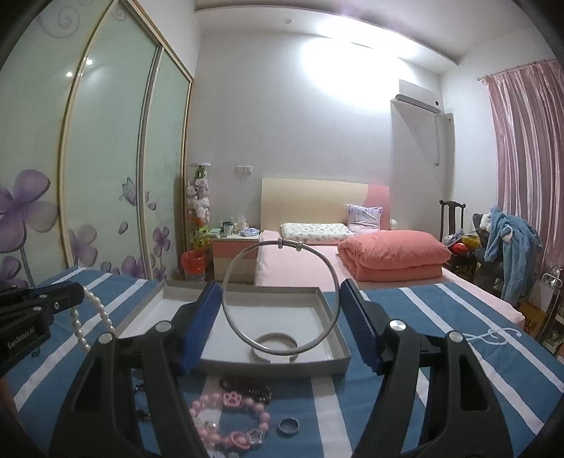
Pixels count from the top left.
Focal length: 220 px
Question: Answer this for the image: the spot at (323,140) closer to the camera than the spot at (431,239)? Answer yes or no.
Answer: No

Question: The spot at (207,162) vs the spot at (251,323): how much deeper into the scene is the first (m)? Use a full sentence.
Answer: Seen from the camera, the spot at (207,162) lies further off than the spot at (251,323) by about 1.84 meters.

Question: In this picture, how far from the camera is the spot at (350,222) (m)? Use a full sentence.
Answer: The spot at (350,222) lies at roughly 2.21 meters from the camera.

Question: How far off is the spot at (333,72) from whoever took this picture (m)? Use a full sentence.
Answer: The z-distance from the camera to the spot at (333,72) is 2.05 meters.

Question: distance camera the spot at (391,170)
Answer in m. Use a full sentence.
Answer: From the lens, the spot at (391,170) is about 2.30 meters away.

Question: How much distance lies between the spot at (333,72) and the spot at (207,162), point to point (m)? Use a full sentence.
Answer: The spot at (333,72) and the spot at (207,162) are 1.84 meters apart.

